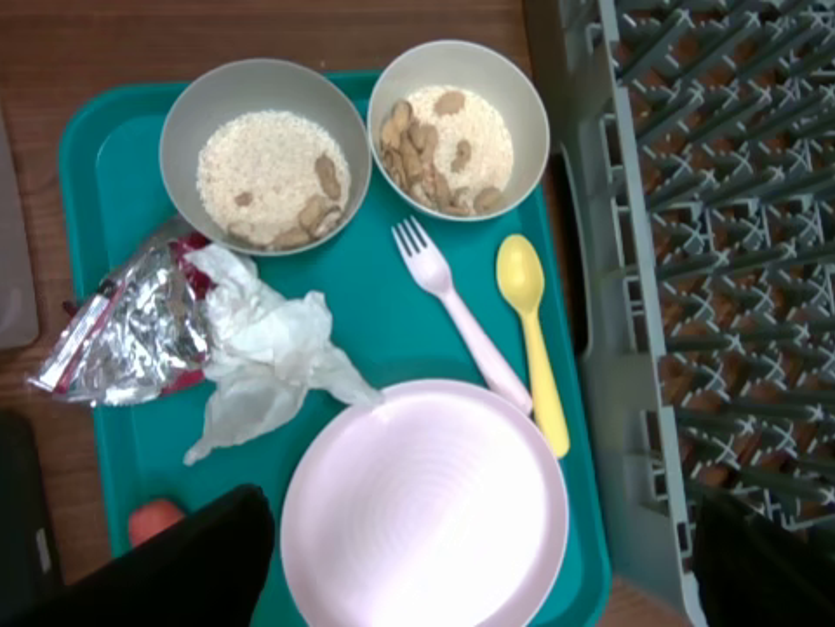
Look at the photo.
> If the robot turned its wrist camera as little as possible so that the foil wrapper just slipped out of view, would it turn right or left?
Right.
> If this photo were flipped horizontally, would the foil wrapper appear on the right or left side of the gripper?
Right.
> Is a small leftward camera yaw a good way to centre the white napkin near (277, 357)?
Yes.
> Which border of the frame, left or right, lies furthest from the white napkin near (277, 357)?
Right.
